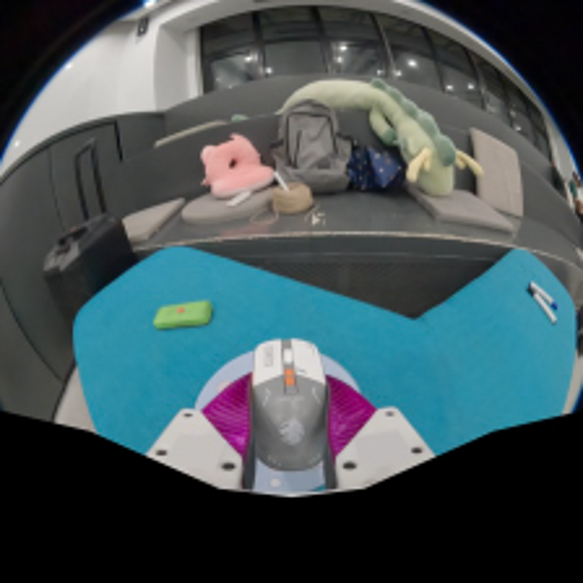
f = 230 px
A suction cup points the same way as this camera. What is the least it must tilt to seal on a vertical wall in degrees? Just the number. 38
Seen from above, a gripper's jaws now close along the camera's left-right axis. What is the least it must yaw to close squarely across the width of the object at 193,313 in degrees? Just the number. 88
